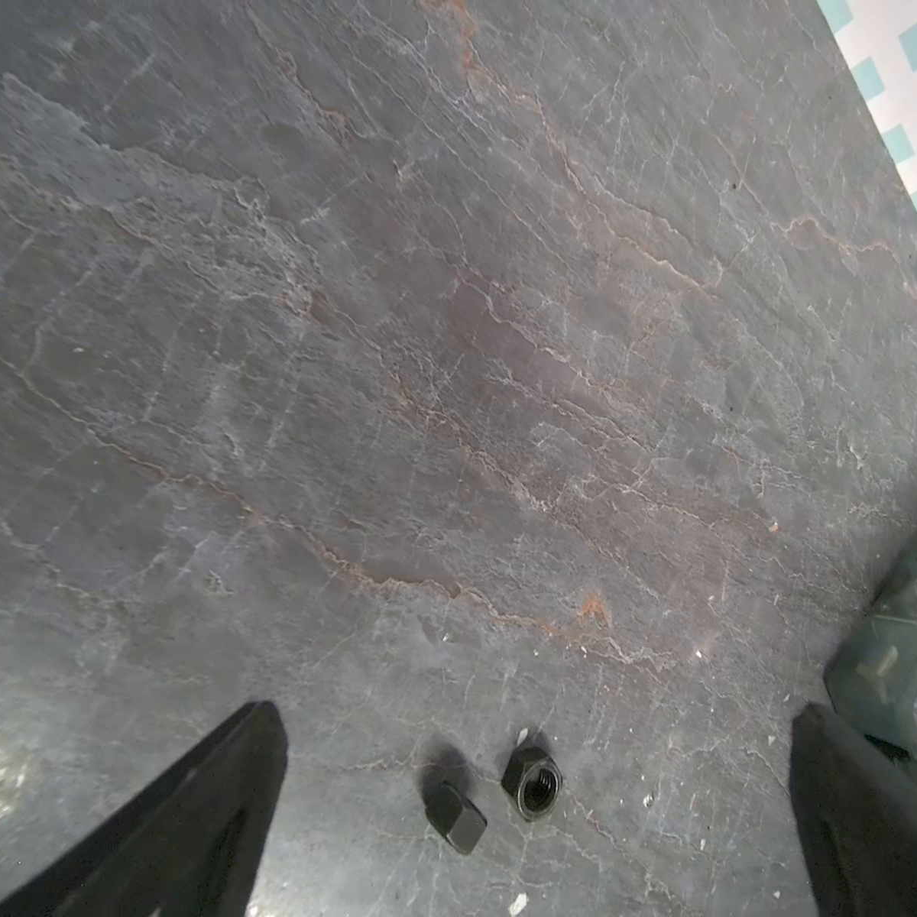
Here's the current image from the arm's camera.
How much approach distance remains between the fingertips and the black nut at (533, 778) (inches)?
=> About 2.6 inches
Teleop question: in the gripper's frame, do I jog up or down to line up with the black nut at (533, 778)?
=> Down
